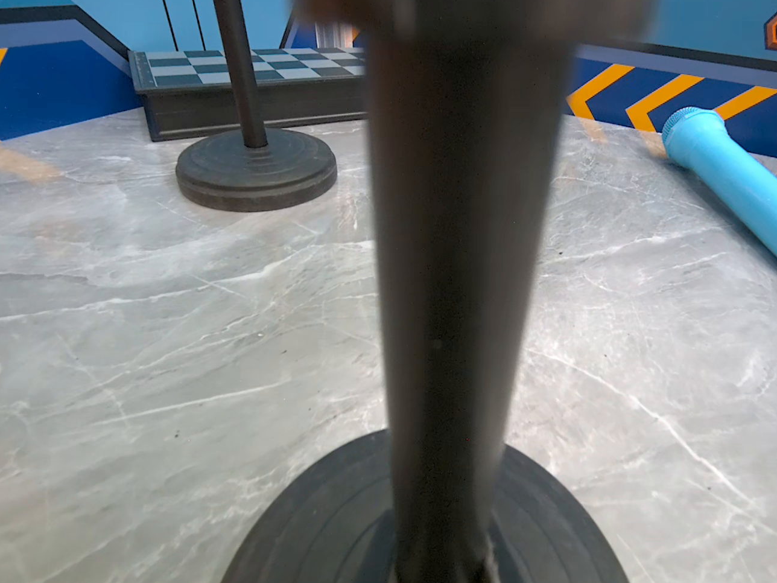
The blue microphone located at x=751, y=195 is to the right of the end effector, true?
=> Yes
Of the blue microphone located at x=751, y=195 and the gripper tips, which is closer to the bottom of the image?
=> The gripper tips
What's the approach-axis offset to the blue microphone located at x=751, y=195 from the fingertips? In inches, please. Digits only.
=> 9.2
